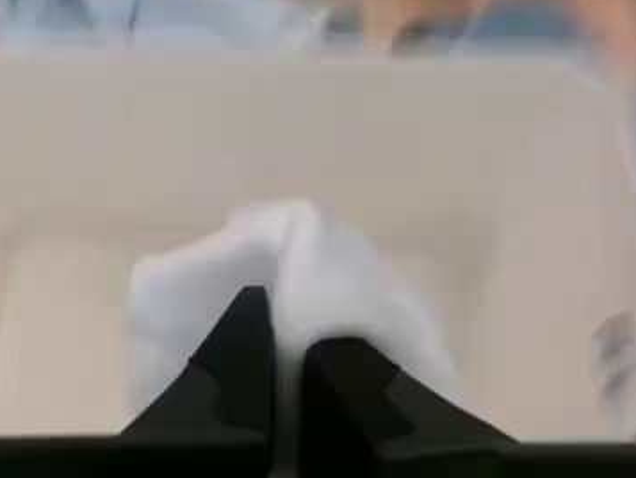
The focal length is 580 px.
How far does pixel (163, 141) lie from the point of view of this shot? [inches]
13.0 in, roughly.
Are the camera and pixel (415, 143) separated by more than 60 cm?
no
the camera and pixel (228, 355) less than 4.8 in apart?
yes
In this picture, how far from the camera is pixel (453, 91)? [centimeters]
It's about 28.7 cm away.
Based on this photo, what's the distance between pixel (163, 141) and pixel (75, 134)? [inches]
Just about 2.1 in.
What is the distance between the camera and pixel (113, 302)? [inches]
About 16.7 in from the camera.
